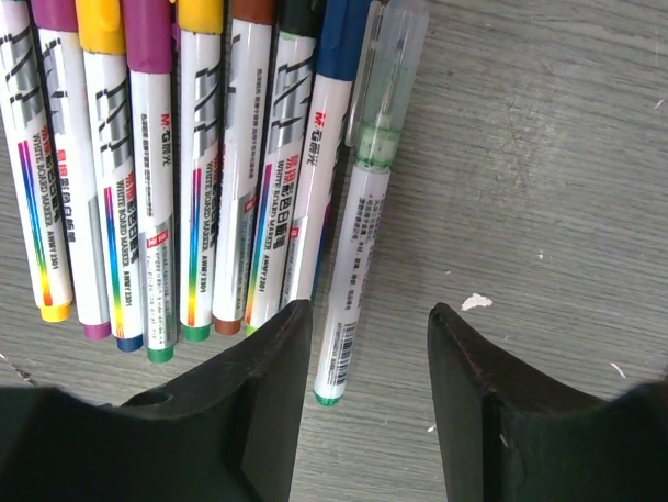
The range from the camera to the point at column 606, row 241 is 5.8 in.
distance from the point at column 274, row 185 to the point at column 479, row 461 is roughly 3.7 in
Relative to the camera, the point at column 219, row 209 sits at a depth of 5.9 in.
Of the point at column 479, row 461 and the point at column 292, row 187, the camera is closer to the point at column 479, row 461.
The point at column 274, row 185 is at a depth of 5.5 in.
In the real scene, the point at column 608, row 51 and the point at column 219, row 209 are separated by 4.7 in, point to point.
